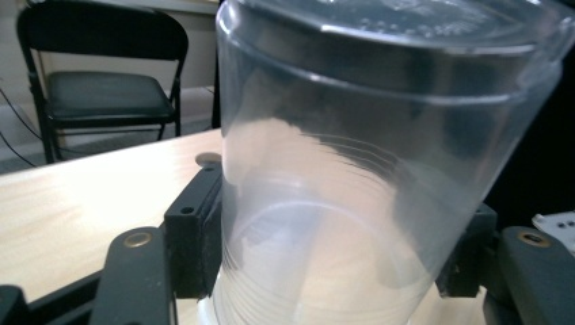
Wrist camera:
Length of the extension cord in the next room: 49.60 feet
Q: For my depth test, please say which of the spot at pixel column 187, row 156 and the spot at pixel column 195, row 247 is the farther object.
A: The spot at pixel column 187, row 156, by depth.
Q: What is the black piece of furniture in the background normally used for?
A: Sitting on
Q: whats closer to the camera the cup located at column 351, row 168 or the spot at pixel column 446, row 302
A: The nearer one is the cup located at column 351, row 168.
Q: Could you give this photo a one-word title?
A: Grasp
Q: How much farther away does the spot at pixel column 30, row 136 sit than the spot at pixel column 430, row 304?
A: Approximately 88.2 centimeters.
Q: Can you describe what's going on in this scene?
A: A clear, upside-down plastic container stands between the black jaws of a gripper above a light wooden table. A black folding chair is behind the table on the left, and the right side of the background is dark.
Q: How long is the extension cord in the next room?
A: The extension cord in the next room is 49.60 feet long.
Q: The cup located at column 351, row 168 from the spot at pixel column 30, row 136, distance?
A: About 161.0 centimeters apart.
